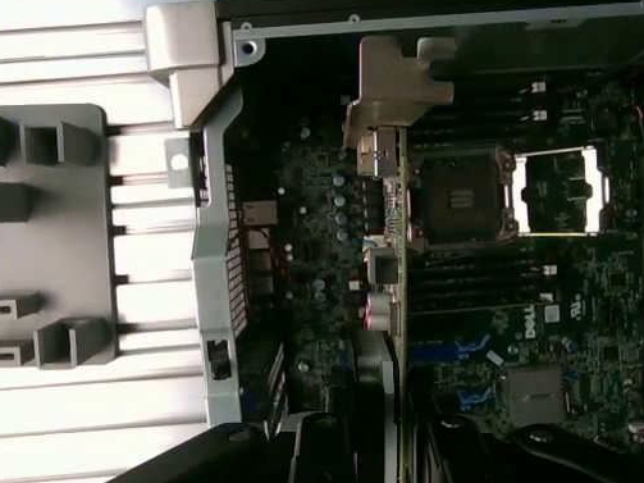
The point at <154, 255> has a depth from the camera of 412 millimeters.
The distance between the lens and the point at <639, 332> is 386 millimeters.
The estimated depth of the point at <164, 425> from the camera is 422 millimeters.
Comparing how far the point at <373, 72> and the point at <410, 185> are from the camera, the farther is the point at <410, 185>.
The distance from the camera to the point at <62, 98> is 406 millimeters.
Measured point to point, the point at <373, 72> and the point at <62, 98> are 359 millimeters apart.
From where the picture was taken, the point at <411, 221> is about 381 millimeters away.
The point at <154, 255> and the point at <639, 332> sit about 393 millimeters from each other.
